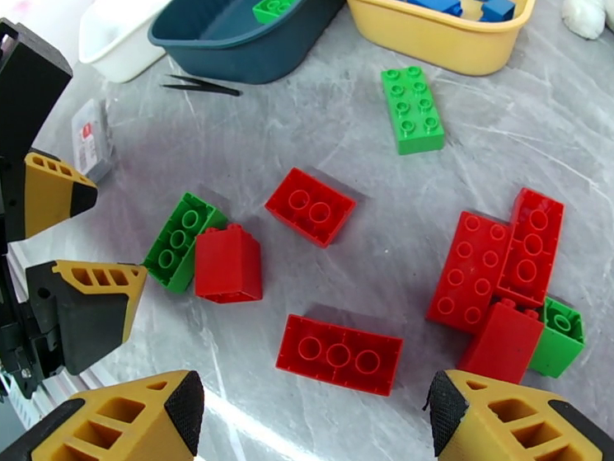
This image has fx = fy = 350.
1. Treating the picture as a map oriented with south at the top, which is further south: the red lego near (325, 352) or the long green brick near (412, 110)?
The long green brick
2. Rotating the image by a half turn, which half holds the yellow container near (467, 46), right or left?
Left
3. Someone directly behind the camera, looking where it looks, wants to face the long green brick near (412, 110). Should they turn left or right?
Right
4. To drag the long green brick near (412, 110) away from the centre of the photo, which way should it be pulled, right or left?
Right
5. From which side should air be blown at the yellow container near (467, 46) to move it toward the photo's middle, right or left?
Right
